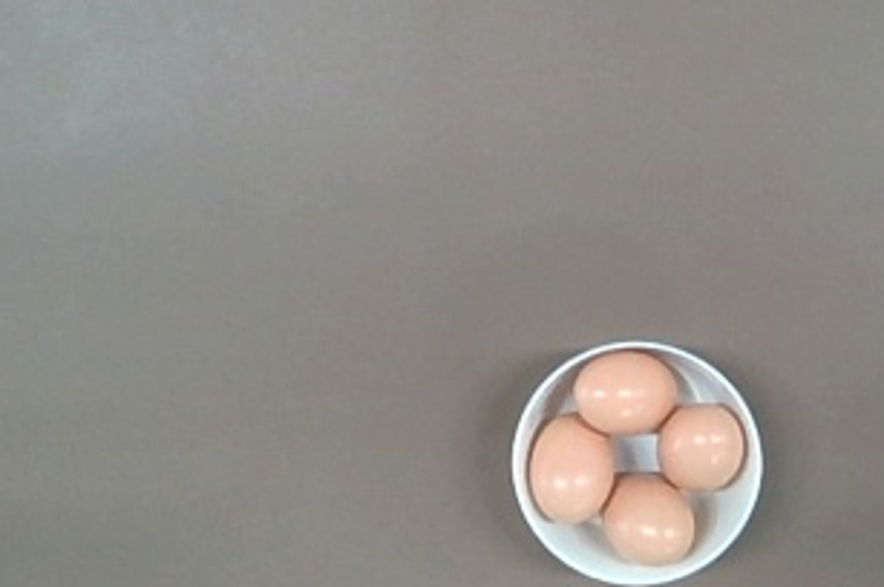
Which vertical edge of the picture, left or right, is furthest from the white bowl at (580, 545)?
Answer: left
Is more or less of the white bowl at (580, 545) found on the photo's right half than on its left half?
Answer: more
Within the frame, could more equal-width items be lined up side by side to the left of the orange-brown egg at (649, 522) than to its right?
Answer: yes
